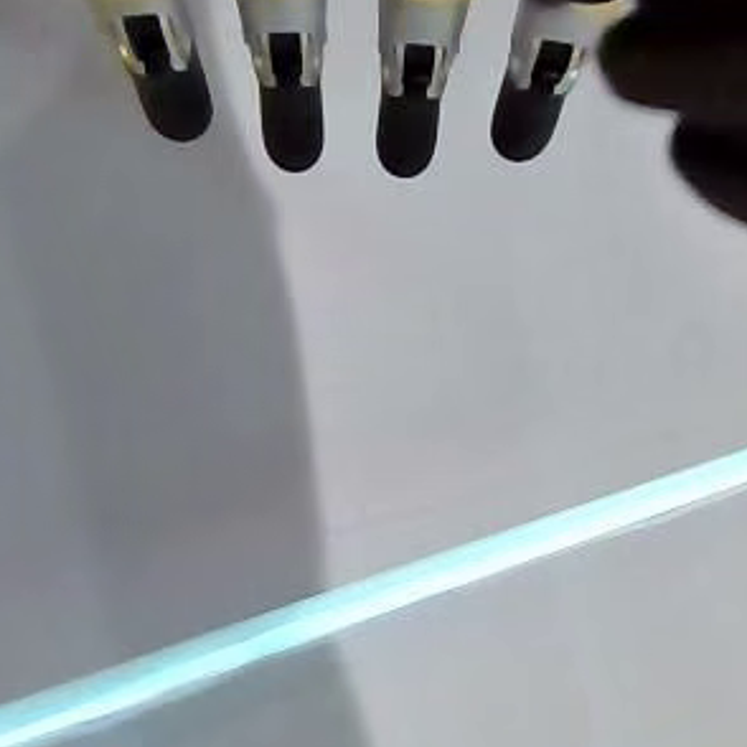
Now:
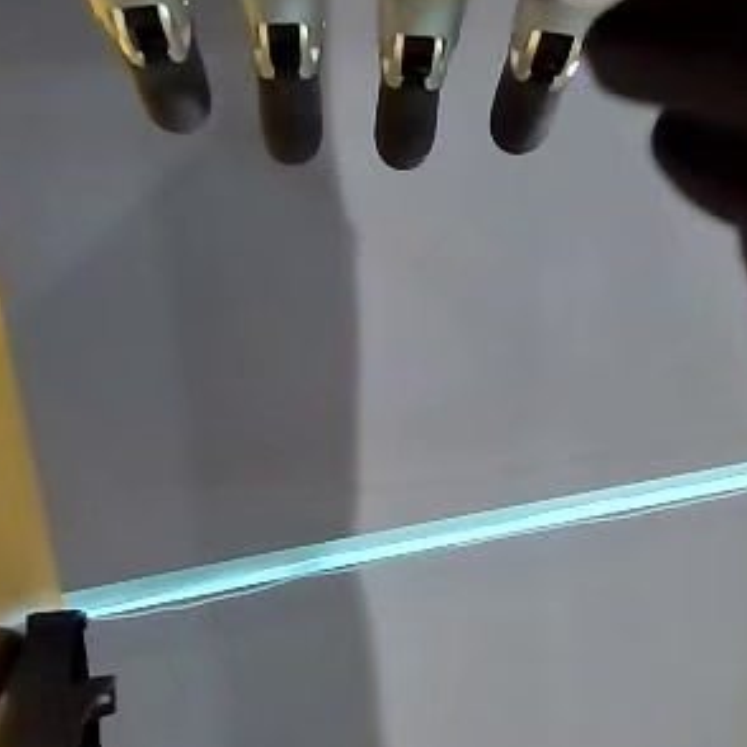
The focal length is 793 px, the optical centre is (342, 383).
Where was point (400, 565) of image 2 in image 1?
[391, 622]
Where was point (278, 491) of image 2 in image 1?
[218, 546]
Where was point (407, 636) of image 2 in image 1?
[414, 717]
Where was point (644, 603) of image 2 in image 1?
[699, 629]
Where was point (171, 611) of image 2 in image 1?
[82, 734]
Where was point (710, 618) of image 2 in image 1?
out of view
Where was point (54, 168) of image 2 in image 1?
out of view
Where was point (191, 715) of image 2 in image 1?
out of view
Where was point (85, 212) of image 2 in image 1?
out of view
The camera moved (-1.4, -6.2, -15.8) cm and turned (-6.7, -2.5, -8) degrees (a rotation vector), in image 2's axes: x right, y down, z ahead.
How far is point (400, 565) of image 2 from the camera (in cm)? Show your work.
Match in image 1: (391, 622)
Lens distortion: small
Corrected for the turn = (391, 622) rotated by (6.7, 2.5, 8) degrees = (397, 531)
Shift in y = 531 − 565 = -34 px
Pixels from centre = 531 − 383 = 148 px
Depth = (focal length × move down − pixels from centre × move ahead) / shift = (793 × (-6.2) − 148 × (-15.8)) / (-34) = (-4916.6 − (-2338.4)) / (-34) = -2578.2 / (-34) = 75.8 cm
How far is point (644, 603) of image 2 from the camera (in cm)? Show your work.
Match in image 1: (699, 629)
Lens distortion: small
Corrected for the turn = (699, 629) rotated by (6.7, 2.5, 8) degrees = (698, 583)
Shift in x = 698 − 644 = 54 px
Pixels from centre = 698 − 342 = 356 px
Depth = (focal length × move right − pixels from centre × move ahead) / shift = (793 × (-1.4) − 356 × (-15.8)) / 54 = (-1110.2 − (-5624.8)) / 54 = 4514.6 / 54 = 83.6 cm
